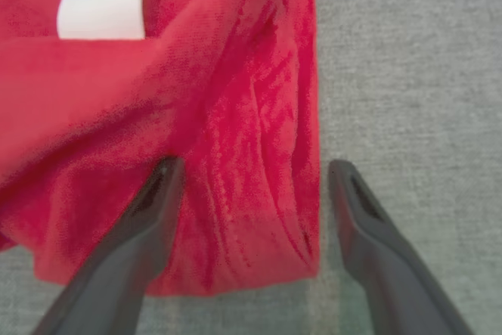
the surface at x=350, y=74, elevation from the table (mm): 0
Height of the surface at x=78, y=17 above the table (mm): 19
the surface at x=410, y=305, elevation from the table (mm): 31
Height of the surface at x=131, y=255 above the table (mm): 30
